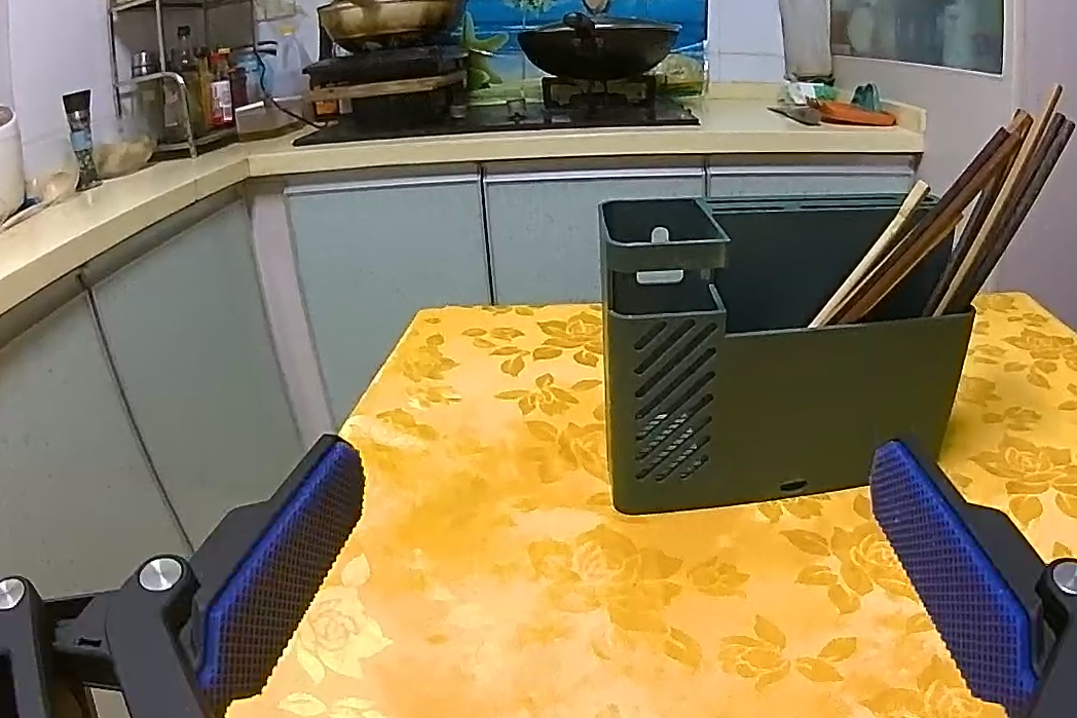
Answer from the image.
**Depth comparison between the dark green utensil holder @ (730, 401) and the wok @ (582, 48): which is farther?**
The wok

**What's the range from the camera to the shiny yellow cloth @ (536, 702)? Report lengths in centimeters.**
22.5 cm

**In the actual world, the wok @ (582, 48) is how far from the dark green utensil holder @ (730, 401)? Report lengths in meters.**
0.904 m

